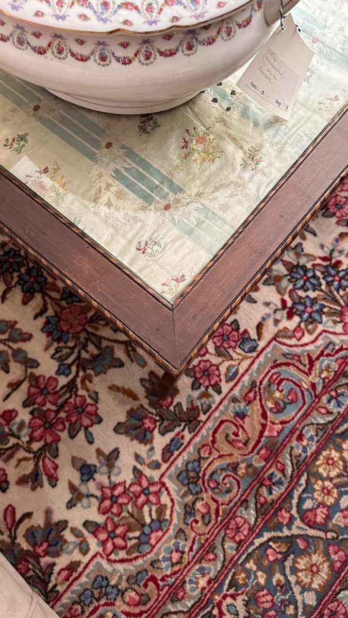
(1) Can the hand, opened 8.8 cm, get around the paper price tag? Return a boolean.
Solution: True
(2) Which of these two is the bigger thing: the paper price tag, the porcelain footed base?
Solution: The porcelain footed base.
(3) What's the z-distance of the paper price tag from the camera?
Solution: Approx. 76 cm.
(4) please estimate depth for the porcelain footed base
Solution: Approx. 75 cm.
